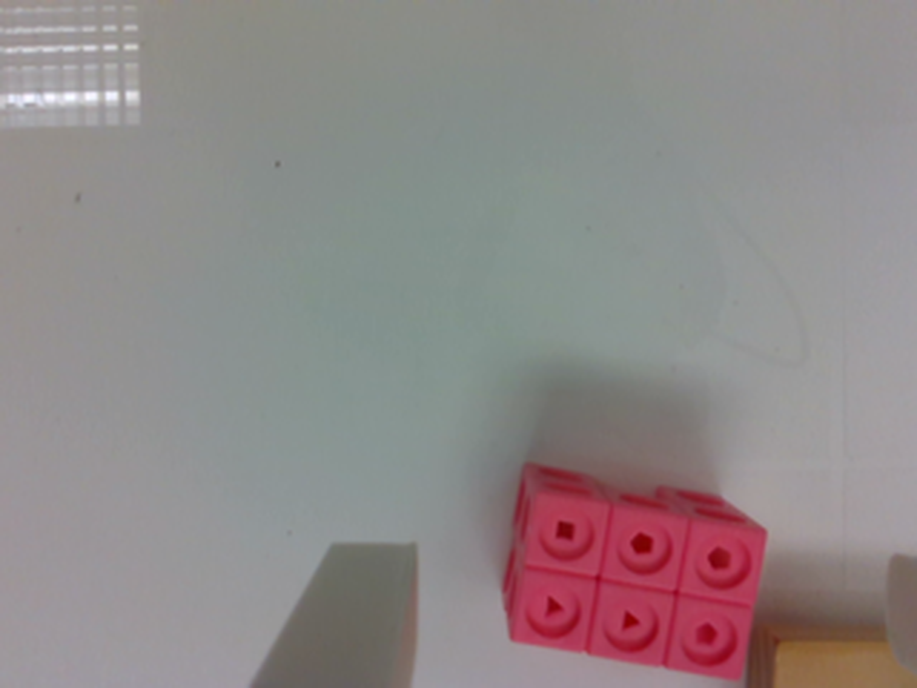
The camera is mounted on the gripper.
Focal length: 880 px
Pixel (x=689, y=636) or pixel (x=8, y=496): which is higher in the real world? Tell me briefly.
It's pixel (x=689, y=636).

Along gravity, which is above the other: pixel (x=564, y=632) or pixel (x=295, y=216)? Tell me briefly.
It's pixel (x=564, y=632).

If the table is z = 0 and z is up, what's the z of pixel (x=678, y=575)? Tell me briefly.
Its height is 3.7 cm.

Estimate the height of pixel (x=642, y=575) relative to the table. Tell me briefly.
It's 3.8 cm up.

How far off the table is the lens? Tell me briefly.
It's 25.5 cm up.

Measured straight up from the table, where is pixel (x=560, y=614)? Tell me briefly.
Its height is 3.5 cm.

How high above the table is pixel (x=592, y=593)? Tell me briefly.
Its height is 3.8 cm.

